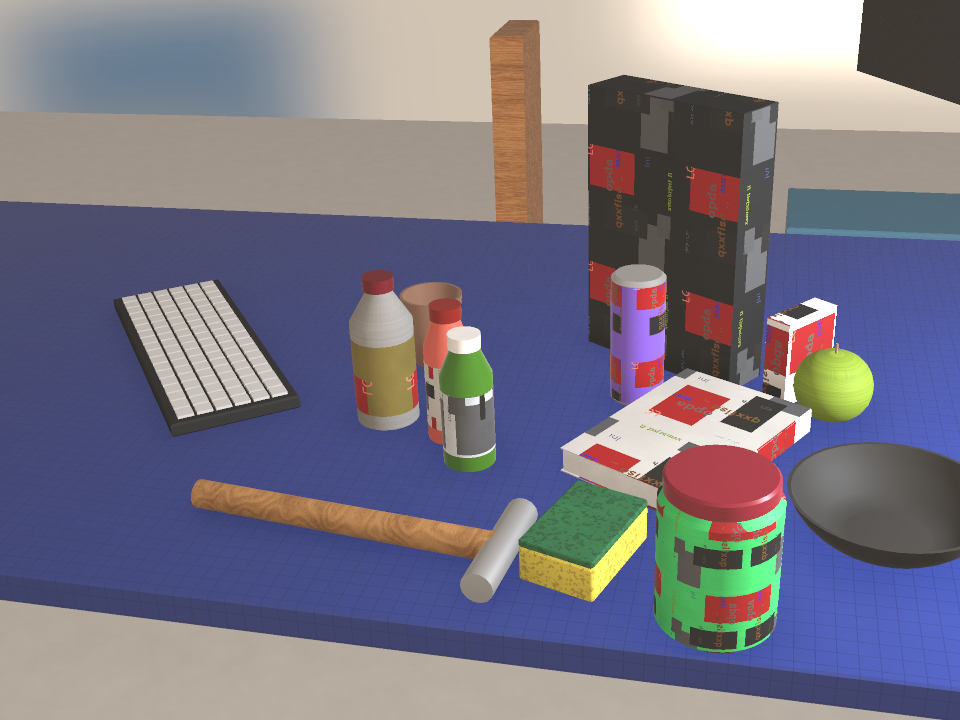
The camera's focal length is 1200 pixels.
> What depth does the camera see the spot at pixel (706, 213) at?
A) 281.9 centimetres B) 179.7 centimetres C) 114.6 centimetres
C
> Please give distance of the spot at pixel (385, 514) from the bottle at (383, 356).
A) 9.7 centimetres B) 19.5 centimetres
B
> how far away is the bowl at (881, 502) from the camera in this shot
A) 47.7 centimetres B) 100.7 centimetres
B
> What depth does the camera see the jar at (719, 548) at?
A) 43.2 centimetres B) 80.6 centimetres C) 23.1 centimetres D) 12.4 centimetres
B
